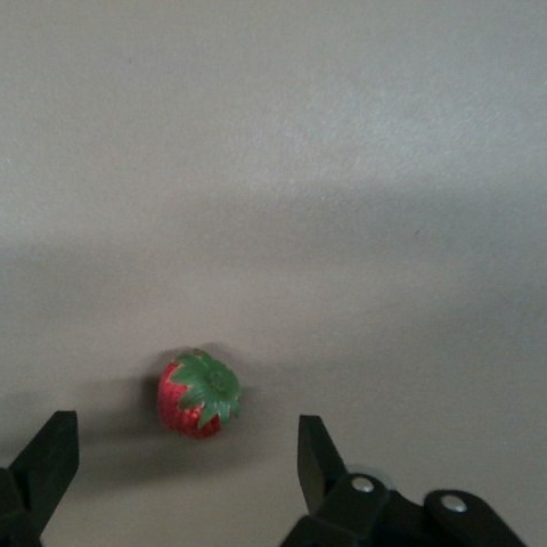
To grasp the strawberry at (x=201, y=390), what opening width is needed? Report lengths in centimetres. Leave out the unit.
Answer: 3.1
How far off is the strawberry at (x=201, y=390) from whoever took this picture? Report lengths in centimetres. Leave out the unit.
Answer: 15.9
